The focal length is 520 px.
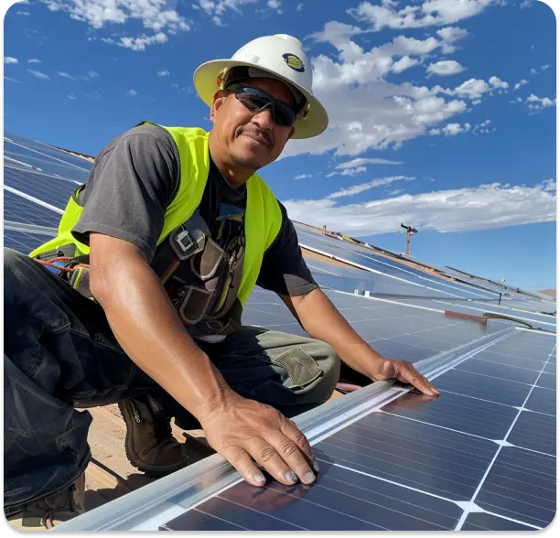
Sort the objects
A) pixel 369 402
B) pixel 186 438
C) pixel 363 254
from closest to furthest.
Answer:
pixel 369 402, pixel 186 438, pixel 363 254

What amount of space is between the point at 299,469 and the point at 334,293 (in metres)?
5.72

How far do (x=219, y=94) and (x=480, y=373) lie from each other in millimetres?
2210

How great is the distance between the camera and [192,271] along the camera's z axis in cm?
249

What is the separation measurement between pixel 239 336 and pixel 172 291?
784 millimetres

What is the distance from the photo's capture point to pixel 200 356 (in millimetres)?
1724

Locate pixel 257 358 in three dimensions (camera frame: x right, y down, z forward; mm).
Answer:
(-128, 509, 2953)

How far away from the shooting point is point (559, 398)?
2.38m

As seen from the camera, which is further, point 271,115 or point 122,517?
point 271,115

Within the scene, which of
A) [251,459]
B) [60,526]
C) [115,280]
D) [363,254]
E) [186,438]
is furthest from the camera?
[363,254]

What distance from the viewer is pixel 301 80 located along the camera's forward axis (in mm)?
2754

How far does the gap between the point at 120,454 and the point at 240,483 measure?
1.82m

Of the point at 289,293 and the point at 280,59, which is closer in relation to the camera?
the point at 280,59

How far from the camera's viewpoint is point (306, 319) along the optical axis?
10.6 ft

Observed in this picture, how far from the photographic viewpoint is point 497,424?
2.14 meters

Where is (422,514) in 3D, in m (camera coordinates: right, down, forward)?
(0.35, 0.60, 1.27)

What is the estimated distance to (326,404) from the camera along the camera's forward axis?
195 cm

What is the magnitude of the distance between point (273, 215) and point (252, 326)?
798mm

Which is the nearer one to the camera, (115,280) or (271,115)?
(115,280)

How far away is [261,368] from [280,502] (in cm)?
163

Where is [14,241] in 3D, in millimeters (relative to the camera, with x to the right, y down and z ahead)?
(-2351, -247, 4578)

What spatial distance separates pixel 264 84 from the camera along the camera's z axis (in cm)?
271

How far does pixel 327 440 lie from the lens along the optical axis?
1.69 metres
